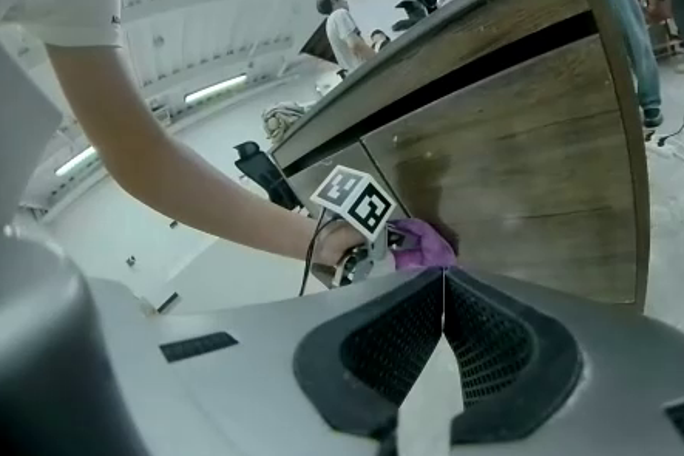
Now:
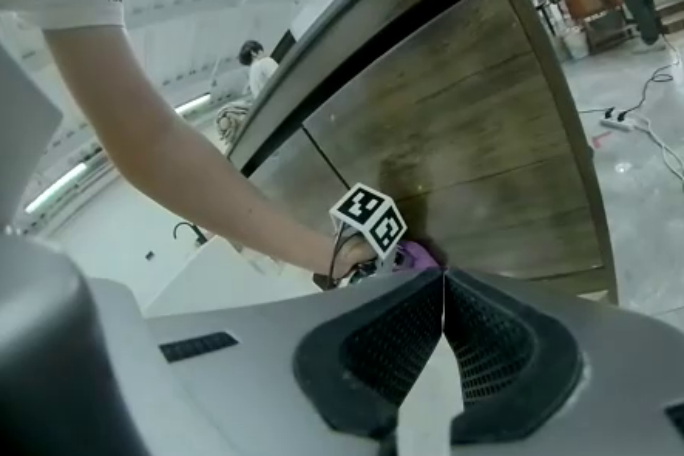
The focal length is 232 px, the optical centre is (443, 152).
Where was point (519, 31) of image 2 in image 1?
[610, 89]
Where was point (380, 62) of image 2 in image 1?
[459, 95]
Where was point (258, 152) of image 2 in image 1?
[306, 156]
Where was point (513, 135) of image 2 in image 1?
[582, 182]
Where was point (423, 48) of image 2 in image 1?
[509, 89]
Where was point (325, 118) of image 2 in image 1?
[387, 137]
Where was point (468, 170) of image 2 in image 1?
[530, 207]
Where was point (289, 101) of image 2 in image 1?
[350, 115]
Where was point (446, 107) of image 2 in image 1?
[522, 148]
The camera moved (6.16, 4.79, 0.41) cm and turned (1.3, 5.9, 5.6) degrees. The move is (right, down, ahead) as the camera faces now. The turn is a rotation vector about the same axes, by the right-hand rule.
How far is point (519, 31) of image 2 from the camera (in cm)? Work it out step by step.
In image 1: (610, 89)
Lens distortion: too large to triangulate
Depth ≈ 21.3 cm
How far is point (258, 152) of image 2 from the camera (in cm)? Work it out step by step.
In image 1: (306, 156)
Lens distortion: too large to triangulate
Depth ≈ 44.1 cm
